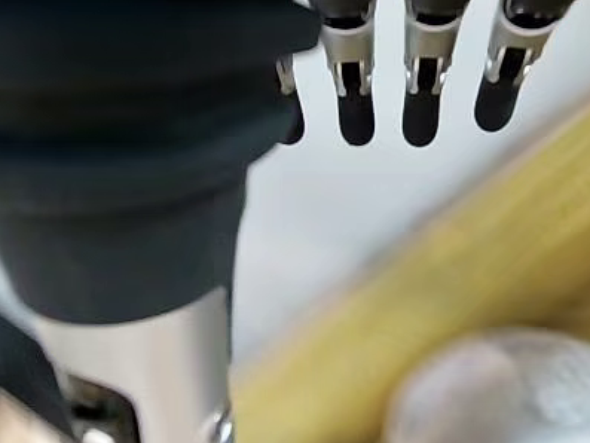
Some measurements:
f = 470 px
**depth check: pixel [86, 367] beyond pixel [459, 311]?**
no

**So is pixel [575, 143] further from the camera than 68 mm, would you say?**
yes

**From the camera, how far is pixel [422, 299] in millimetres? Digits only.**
178

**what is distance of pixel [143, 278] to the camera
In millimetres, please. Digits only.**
63

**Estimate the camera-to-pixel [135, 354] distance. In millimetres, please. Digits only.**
68

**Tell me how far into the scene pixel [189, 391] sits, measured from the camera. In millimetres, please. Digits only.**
71

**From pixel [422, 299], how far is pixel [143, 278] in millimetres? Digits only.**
136

